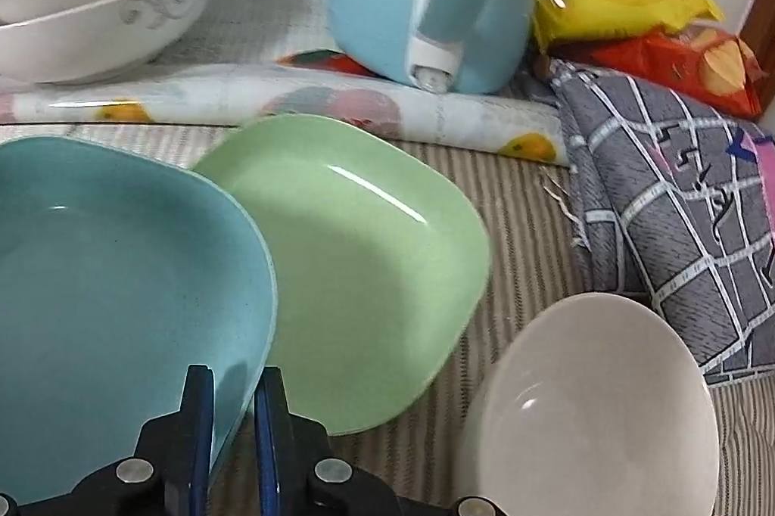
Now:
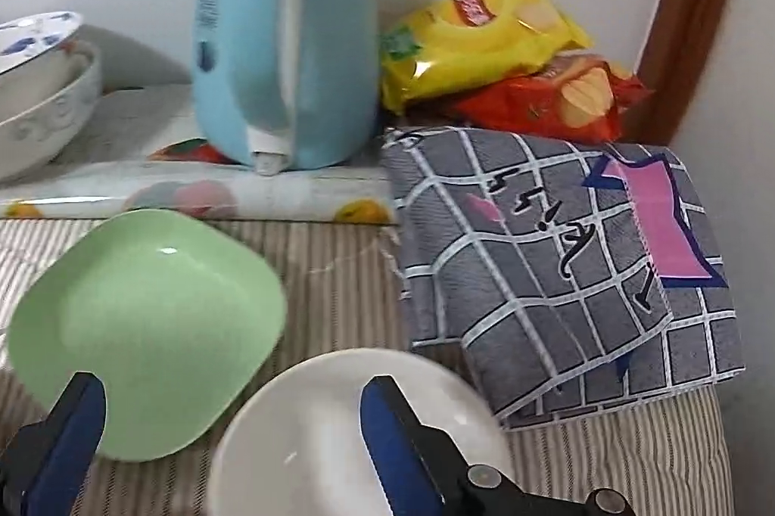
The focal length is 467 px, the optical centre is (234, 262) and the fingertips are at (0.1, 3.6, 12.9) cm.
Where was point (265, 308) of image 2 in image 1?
[469, 243]
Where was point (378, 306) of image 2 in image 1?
[552, 251]
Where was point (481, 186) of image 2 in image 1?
[651, 136]
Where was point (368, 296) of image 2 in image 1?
[542, 240]
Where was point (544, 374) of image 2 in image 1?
[734, 334]
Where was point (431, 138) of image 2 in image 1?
[604, 79]
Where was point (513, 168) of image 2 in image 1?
[675, 123]
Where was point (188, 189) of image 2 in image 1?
[342, 97]
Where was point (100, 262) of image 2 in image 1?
[247, 173]
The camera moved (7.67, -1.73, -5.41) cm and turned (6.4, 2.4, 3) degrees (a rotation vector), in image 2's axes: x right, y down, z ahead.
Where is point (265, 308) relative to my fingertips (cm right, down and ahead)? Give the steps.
In image 1: (469, 243)
Lens distortion: too large to triangulate
Estimated depth: about 25.5 cm
Right of the camera = (x - centre x) * depth / focal length = (265 - 234) * 25.5 / 467 = 1.7 cm
Down from the camera = (y - centre y) * depth / focal length = (308 - 262) * 25.5 / 467 = 2.5 cm
Offset = (right, down, depth) - fingertips = (1.7, 2.5, 25.5) - (0.1, 3.6, 12.9) = (1.6, -1.1, 12.6) cm
Between the fingers? no
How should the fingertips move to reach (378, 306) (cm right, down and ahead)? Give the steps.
In image 1: (552, 251)
Lens distortion: too large to triangulate
Estimated depth: about 27.0 cm
Right of the camera: about 8.6 cm
Down from the camera: about 2.7 cm
Offset = (right, down, depth) - fingertips = (8.6, 2.7, 27.0) - (0.1, 3.6, 12.9) = (8.5, -0.9, 14.1) cm
Between the fingers? no
